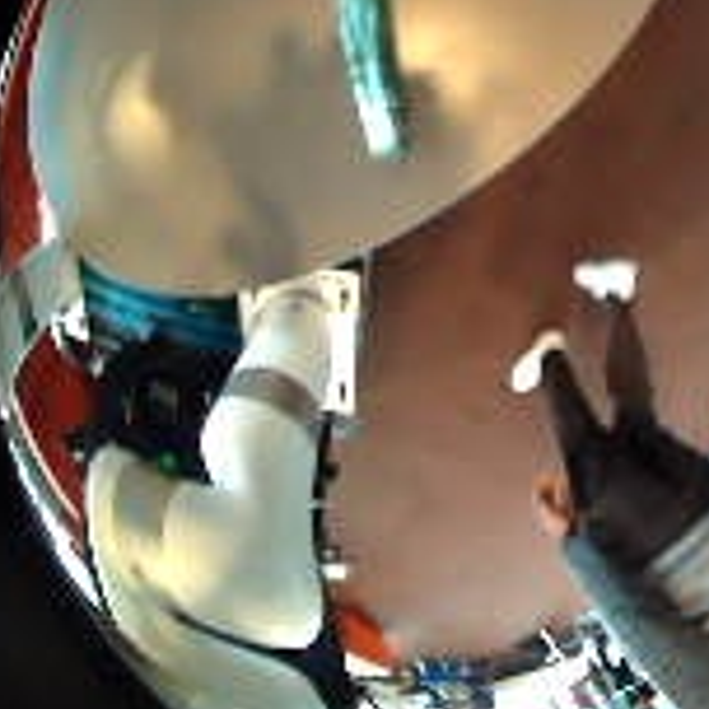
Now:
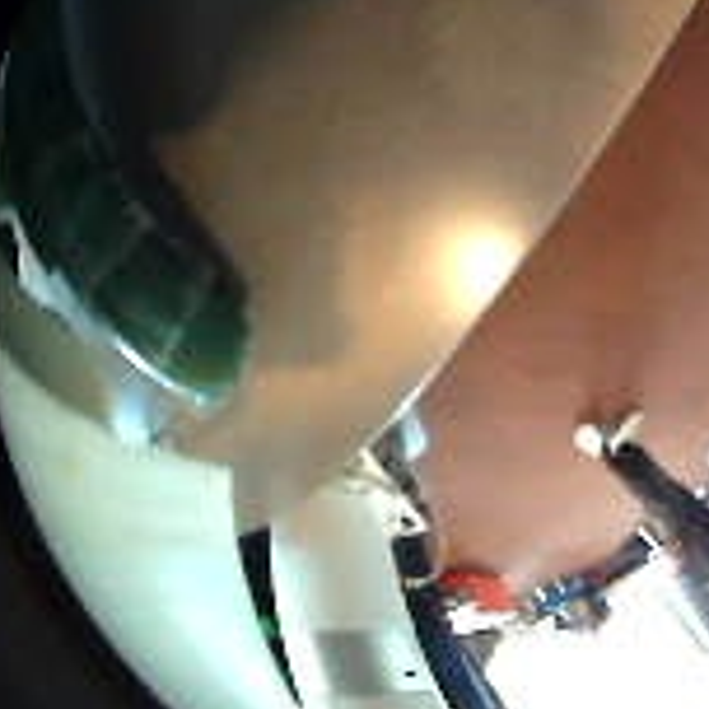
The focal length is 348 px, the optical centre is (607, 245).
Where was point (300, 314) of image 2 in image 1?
[423, 161]
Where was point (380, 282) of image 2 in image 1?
[452, 161]
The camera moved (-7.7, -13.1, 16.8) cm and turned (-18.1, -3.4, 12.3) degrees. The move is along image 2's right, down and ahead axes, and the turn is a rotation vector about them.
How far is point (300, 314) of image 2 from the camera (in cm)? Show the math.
Same point in image 1: (423, 161)
Lens distortion: too large to triangulate
Estimated depth ≈ 6.8 cm
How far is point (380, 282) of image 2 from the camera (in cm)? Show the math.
Same point in image 1: (452, 161)
Lens distortion: too large to triangulate
Estimated depth ≈ 7.5 cm
